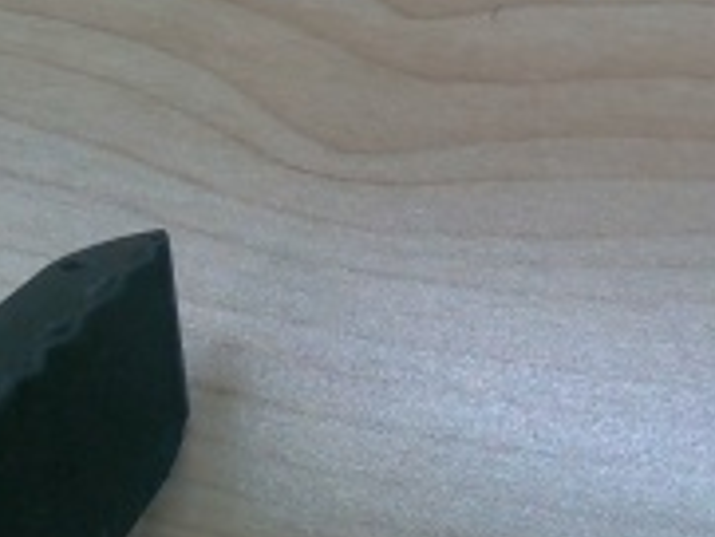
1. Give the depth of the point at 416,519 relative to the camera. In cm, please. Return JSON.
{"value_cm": 9.6}
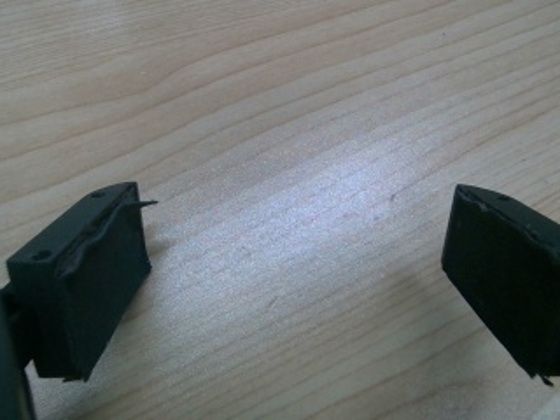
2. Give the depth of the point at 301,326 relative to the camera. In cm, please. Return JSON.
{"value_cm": 10.1}
